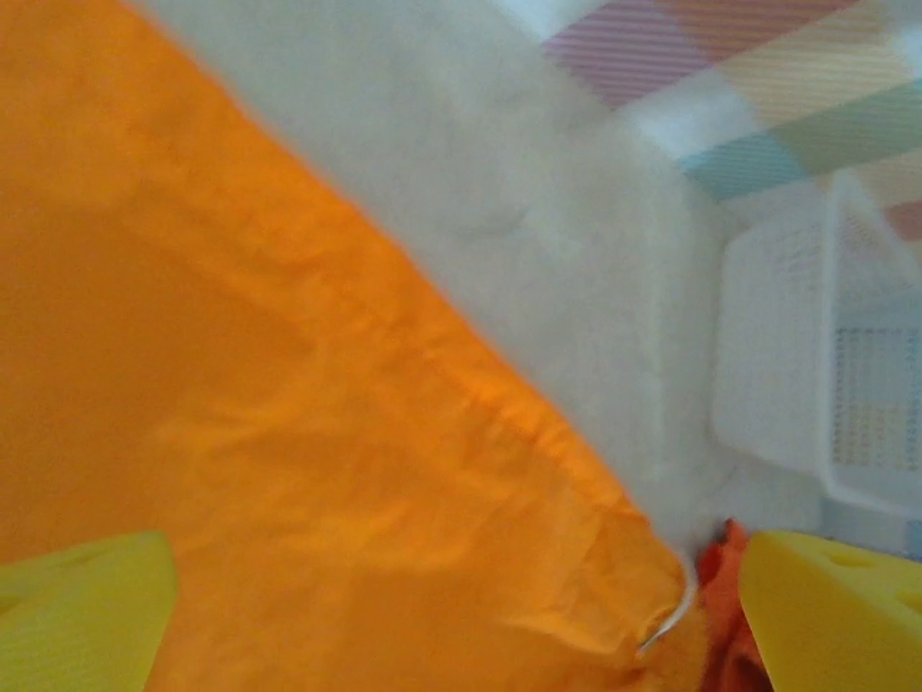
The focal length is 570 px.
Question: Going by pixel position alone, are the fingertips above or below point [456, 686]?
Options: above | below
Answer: above

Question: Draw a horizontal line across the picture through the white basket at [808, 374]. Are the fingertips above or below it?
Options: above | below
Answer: below

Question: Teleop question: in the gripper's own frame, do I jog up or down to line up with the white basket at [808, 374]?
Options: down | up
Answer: down

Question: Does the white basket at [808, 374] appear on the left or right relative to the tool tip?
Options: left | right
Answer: right

